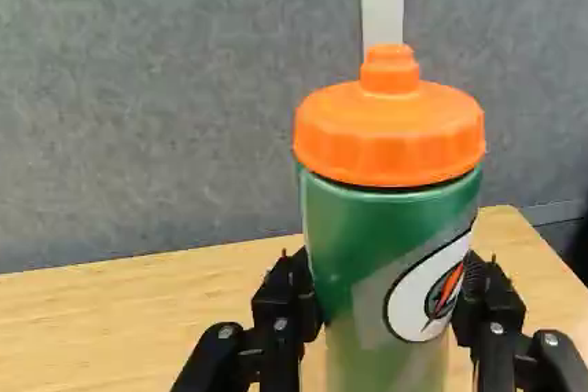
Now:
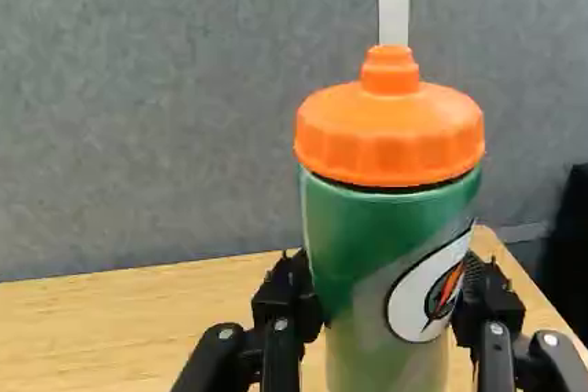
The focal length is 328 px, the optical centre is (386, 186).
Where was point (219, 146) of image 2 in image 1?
[105, 87]
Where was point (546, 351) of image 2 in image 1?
on the gripper
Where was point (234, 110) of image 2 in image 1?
[120, 25]
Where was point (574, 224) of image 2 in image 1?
out of view
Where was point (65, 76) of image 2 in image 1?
out of view
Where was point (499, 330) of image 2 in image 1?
on the gripper
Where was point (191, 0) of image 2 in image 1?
out of view
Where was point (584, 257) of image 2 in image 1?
out of view
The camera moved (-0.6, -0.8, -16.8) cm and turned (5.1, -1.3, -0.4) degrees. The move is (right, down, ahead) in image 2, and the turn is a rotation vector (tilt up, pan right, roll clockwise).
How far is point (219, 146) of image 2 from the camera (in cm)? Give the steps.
In image 1: (105, 87)
Lens distortion: small
Corrected for the turn = (105, 87) rotated by (-5.1, 1.3, 0.4) degrees = (124, 118)
Shift in x = 124 - 219 = -95 px
Pixels from centre = 124 - 386 = -262 px
Depth = (focal length * move right - pixels from centre * move ahead) / shift = (328 * (-0.6) - (-262) * (-16.8)) / (-95) = (-196.8 - 4401.6) / (-95) = -4598.4 / (-95) = 48.4 cm
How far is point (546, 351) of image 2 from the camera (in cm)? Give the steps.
In image 1: it moves with the camera, so can't triangulate
Depth by eye ≈ 11.6 cm
